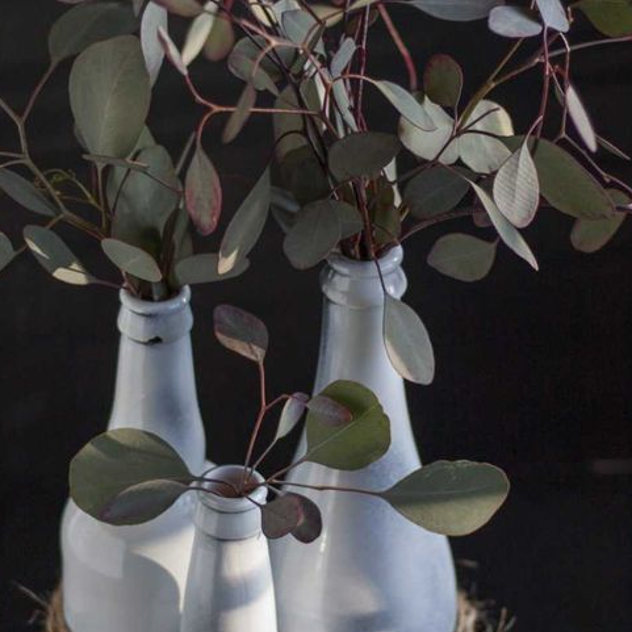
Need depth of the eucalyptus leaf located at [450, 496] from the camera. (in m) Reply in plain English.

The range from the camera to the eucalyptus leaf located at [450, 496] is 1.200 m.

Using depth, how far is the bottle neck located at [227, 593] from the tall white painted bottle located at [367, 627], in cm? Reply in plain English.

Straight-line distance, the bottle neck located at [227, 593] to the tall white painted bottle located at [367, 627]: 9.1 cm.

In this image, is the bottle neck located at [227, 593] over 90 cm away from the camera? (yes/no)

Yes.

